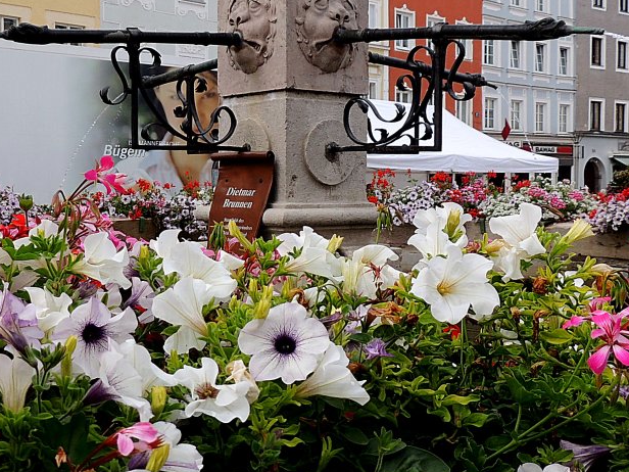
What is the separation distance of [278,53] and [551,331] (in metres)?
2.35

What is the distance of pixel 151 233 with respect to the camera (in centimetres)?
682

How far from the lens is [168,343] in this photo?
47.1 inches

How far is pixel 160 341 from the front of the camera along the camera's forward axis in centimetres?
149

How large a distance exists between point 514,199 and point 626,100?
107 ft

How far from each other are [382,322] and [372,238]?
2605 millimetres

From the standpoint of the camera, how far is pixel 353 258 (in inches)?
58.9

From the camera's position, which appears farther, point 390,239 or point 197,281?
point 390,239

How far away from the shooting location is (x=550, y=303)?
4.70ft

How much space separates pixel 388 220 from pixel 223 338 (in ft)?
3.14

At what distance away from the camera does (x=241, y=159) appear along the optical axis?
365 cm

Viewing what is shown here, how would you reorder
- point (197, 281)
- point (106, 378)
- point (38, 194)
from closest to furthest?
point (106, 378), point (197, 281), point (38, 194)

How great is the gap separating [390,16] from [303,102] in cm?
2623

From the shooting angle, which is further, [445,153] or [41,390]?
[445,153]

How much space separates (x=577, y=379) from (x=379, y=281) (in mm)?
369

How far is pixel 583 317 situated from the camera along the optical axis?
1.33 m

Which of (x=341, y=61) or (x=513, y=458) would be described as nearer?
(x=513, y=458)

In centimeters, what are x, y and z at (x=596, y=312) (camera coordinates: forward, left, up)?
(125, -39, -11)

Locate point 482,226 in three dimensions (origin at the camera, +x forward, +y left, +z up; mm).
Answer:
(6872, -1294, 75)

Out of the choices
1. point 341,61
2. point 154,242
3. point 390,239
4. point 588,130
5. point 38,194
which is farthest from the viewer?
point 588,130

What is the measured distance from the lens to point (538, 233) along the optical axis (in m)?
1.60

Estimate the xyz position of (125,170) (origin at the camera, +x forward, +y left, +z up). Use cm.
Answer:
(1197, 257, 89)

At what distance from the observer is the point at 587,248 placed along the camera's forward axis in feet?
17.7
